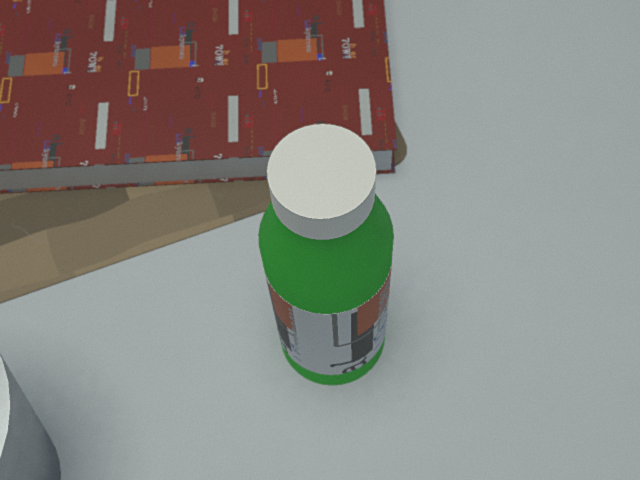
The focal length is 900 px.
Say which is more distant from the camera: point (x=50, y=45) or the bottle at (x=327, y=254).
point (x=50, y=45)

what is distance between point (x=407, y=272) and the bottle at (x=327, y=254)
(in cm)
12.5

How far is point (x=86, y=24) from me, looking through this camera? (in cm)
41.7

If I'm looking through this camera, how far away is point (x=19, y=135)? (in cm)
39.2

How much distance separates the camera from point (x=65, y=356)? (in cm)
37.1

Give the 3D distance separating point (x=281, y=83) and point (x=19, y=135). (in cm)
11.6

